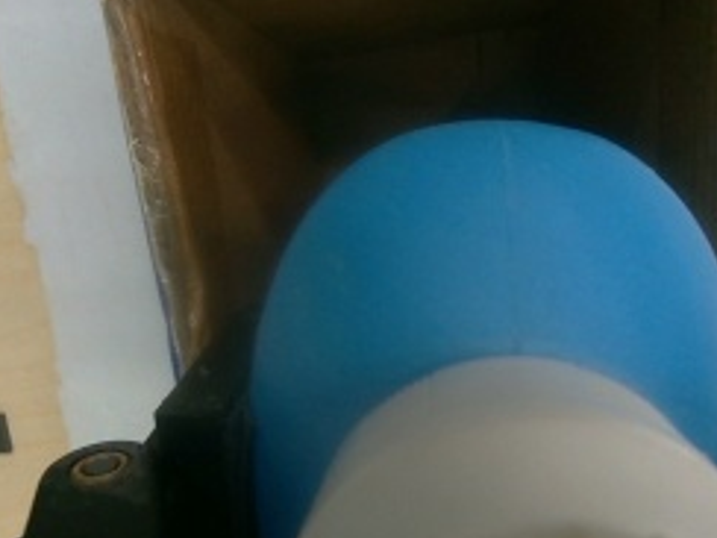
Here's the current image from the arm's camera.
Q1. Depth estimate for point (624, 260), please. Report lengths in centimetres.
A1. 7.2

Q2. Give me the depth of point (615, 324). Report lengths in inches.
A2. 2.7

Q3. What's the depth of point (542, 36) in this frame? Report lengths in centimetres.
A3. 23.9

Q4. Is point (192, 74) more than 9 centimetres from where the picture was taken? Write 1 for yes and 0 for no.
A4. 1

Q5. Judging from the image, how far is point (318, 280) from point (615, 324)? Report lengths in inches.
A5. 1.4

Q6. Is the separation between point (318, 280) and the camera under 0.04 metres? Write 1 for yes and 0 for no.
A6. 0

